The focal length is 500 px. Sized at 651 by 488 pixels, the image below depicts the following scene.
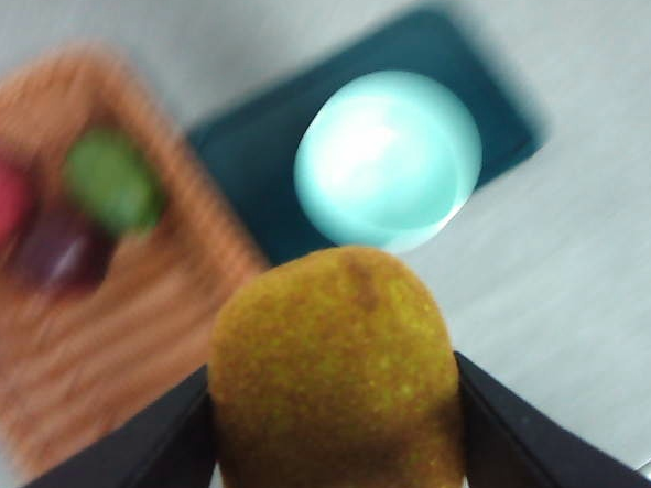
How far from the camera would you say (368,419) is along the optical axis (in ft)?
0.282

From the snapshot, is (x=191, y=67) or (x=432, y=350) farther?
(x=191, y=67)

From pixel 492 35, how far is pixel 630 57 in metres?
0.121

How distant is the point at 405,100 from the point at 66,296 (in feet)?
0.969

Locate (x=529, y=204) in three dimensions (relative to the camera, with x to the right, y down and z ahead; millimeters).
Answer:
(168, -33, 408)

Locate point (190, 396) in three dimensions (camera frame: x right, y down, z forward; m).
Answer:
(-0.027, 0.030, 0.101)

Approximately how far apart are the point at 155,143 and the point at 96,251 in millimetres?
83

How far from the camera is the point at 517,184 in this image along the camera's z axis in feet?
1.347

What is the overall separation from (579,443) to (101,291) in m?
0.370

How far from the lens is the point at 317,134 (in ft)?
1.209

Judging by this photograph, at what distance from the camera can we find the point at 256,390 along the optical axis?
8.9 cm

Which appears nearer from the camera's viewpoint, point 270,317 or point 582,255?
point 270,317

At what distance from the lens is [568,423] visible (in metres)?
0.383

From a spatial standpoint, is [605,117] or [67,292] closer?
[67,292]

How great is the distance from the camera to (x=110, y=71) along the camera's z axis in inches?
13.90

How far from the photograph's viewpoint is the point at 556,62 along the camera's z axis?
42.6 cm

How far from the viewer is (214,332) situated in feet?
0.324
